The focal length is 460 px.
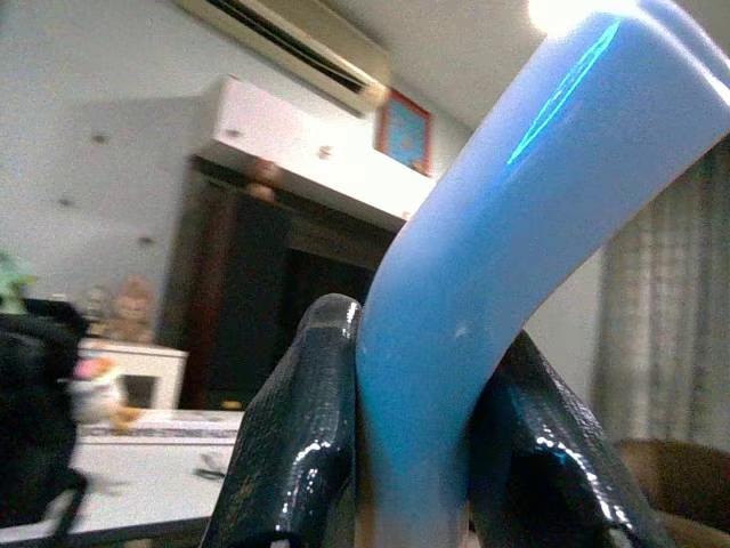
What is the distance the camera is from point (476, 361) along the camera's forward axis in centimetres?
6.3

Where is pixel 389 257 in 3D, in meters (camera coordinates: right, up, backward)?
(0.004, 0.002, -0.072)

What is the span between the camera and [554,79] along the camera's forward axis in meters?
0.063

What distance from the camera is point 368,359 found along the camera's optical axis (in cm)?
6.7

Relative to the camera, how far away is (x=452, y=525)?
7.3 cm

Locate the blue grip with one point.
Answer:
(491, 230)

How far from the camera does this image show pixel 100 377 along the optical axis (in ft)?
2.101

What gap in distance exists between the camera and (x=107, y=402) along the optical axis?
0.645 meters

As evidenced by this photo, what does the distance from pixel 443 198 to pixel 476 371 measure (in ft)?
0.081

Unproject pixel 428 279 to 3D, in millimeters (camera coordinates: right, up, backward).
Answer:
(9, -1, -63)

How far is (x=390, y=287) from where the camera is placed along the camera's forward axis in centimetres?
6.7

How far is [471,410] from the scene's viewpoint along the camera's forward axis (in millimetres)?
67

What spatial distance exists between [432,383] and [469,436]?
0.012 m
